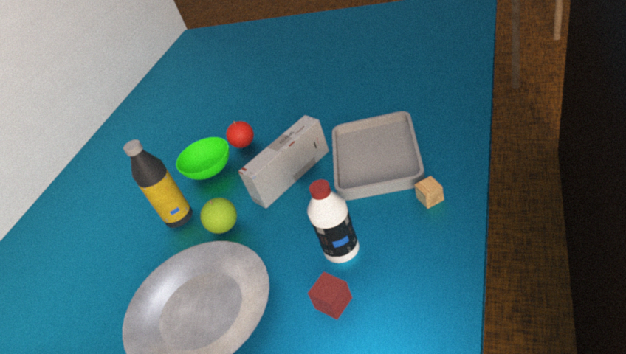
Guess how far the cube at (429, 192) is from the lens. Round it.
81cm
Find the difference in distance from the camera, the tray at (376, 156) versus the plate at (198, 302). Round it.
15cm
Can you tell how far the bottle at (332, 223) is from the camera? Round it.
73cm
